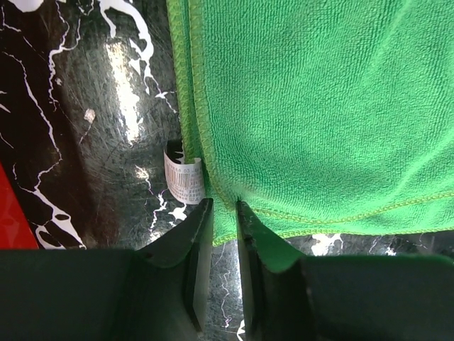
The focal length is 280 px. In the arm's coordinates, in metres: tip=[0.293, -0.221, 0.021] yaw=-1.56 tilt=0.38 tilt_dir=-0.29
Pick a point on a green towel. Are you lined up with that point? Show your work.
Green towel: at (317, 102)
Going straight down, the gripper lands at: (223, 205)
Error right in the picture ≈ 0.044 m
Error up in the picture ≈ 0.056 m
Picture right, in the arm's axes = (cos(yaw), sin(yaw)) = (cos(-1.56), sin(-1.56)) = (0.011, -1.000)
Picture up, in the arm's axes = (-sin(yaw), cos(yaw)) = (1.000, 0.011)
Move = error right * picture right + error up * picture up = 0.044 * (0.011, -1.000) + 0.056 * (1.000, 0.011) = (0.056, -0.043) m
Goal = tip + move = (0.293, -0.221) + (0.056, -0.043) = (0.349, -0.264) m
Distance to move = sqrt(0.056^2 + (-0.043)^2) = 0.071 m
Lined up (within 0.02 m)? 0.071 >= 0.02, so no
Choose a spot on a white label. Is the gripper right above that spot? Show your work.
White label: at (185, 177)
Going straight down, the gripper lands at: (223, 205)
Error right in the picture ≈ -0.020 m
Error up in the picture ≈ 0.020 m
Picture right, in the arm's axes = (cos(yaw), sin(yaw)) = (cos(-1.56), sin(-1.56)) = (0.011, -1.000)
Picture up, in the arm's axes = (-sin(yaw), cos(yaw)) = (1.000, 0.011)
Move = error right * picture right + error up * picture up = -0.020 * (0.011, -1.000) + 0.020 * (1.000, 0.011) = (0.020, 0.020) m
Goal = tip + move = (0.293, -0.221) + (0.020, 0.020) = (0.313, -0.201) m
Distance to move = sqrt(0.020^2 + 0.020^2) = 0.028 m
Lined up (within 0.02 m)? 0.028 >= 0.02, so no
